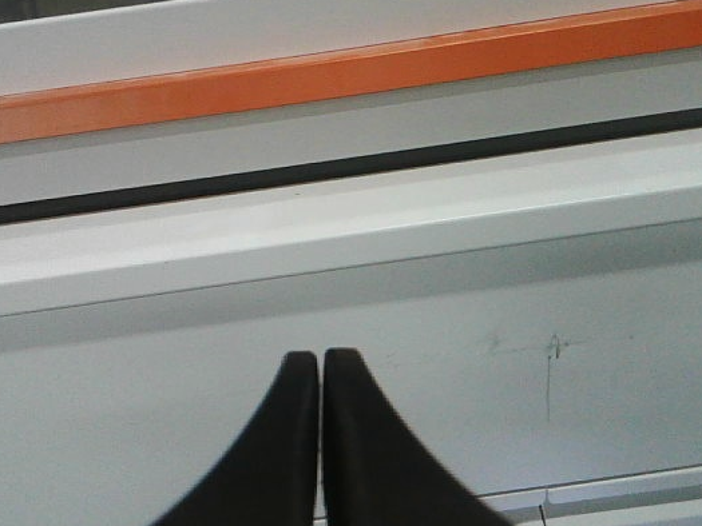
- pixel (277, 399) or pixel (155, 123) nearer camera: Pixel (277, 399).
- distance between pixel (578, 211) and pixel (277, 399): 284 mm.
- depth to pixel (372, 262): 346 mm.
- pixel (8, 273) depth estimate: 333 mm.
